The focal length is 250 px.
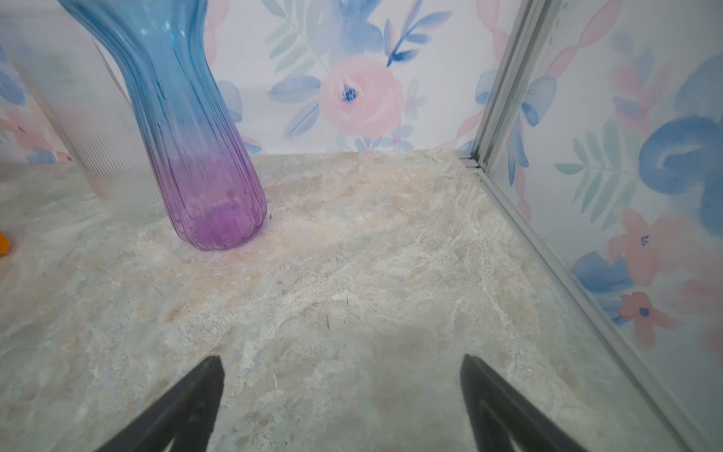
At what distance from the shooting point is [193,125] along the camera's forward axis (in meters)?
0.223

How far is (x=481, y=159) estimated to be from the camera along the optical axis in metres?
0.476

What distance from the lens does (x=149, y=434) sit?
0.061m

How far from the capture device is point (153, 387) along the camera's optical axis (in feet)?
0.654

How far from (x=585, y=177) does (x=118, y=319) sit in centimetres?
53.1

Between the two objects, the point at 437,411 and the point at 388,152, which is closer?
the point at 437,411

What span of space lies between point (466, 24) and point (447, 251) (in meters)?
0.319

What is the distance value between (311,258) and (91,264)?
248 millimetres

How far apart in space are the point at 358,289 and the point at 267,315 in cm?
9.2

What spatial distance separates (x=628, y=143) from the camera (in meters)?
0.263

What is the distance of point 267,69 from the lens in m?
0.398

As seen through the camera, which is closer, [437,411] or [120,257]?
[437,411]

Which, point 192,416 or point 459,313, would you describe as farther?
point 459,313

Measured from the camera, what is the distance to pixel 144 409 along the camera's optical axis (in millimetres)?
189

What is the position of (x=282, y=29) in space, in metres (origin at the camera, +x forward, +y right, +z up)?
(0.367, -0.086, 0.267)

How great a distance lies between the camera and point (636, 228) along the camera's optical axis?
10.18 inches

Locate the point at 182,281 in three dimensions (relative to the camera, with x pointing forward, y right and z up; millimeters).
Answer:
(269, -169, -55)

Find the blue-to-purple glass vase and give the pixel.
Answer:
[196, 156]
